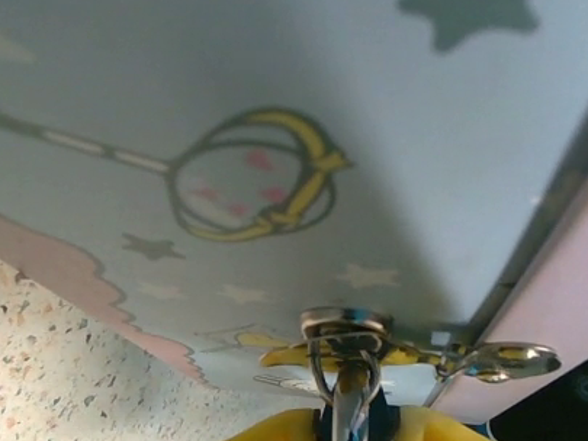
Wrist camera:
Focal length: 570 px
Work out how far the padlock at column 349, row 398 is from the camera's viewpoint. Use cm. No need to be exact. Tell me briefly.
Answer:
The depth is 7 centimeters.
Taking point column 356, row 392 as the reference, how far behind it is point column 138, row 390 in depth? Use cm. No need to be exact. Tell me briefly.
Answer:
The gap is 11 centimeters.
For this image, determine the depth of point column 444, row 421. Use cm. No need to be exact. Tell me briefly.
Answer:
The camera is 8 centimeters from point column 444, row 421.
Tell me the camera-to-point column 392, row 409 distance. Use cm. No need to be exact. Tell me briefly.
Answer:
Looks like 8 centimeters.
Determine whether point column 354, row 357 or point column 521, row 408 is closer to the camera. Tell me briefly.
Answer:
Looks like point column 354, row 357.
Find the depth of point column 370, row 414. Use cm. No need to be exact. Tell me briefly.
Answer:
About 8 centimeters.
